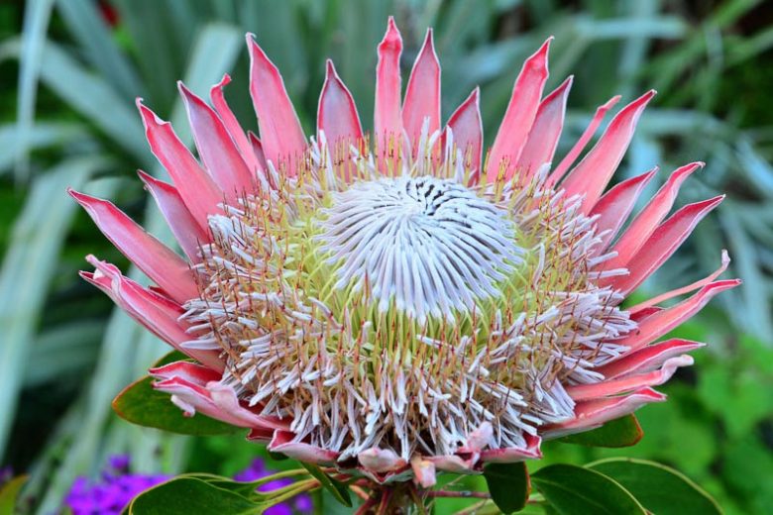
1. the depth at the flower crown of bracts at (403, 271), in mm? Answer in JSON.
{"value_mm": 367}
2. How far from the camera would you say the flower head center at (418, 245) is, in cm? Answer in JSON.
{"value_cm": 37.2}
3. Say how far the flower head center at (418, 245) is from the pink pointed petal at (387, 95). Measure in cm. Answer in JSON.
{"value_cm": 6.1}
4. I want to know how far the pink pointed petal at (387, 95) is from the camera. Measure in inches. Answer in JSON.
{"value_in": 16.0}
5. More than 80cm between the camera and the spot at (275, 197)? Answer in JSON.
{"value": false}
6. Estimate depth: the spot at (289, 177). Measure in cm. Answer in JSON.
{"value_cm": 39.7}
